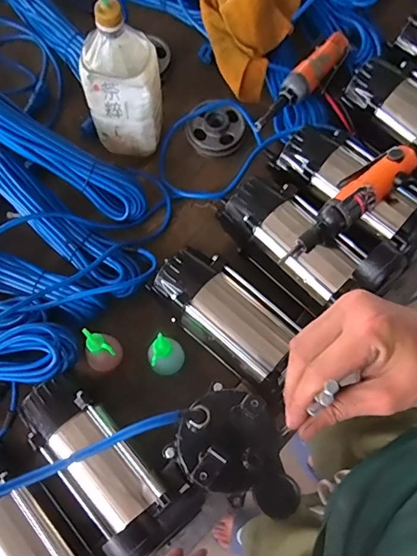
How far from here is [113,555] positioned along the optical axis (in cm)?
37.2

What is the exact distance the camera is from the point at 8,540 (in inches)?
17.64

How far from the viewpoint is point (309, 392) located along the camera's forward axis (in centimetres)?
28.3

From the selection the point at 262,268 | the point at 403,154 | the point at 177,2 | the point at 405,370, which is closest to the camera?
the point at 405,370

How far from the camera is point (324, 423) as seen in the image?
0.291 m

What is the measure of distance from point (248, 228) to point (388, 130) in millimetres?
266

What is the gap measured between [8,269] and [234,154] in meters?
0.381

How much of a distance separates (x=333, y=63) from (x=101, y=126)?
35.7cm

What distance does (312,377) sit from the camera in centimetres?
28.4

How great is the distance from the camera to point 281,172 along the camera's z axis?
669mm

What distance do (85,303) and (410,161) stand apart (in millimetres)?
448

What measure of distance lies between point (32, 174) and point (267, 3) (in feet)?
1.399

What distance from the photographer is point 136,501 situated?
47.1 cm

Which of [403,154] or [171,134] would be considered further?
[171,134]

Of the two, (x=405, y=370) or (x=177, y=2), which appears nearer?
(x=405, y=370)

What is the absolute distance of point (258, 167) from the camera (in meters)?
0.736

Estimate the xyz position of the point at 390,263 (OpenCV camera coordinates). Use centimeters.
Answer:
(19.8, -1.2, 50.0)

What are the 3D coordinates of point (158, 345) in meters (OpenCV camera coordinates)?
(-0.062, 0.086, 0.543)

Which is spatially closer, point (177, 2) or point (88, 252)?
point (88, 252)

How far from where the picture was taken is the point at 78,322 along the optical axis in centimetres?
60.3

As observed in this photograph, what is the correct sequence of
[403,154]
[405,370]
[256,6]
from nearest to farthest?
[405,370] < [403,154] < [256,6]

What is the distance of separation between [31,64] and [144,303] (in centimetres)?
51.8

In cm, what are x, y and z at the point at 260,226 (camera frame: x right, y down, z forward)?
(6.8, -6.2, 60.7)
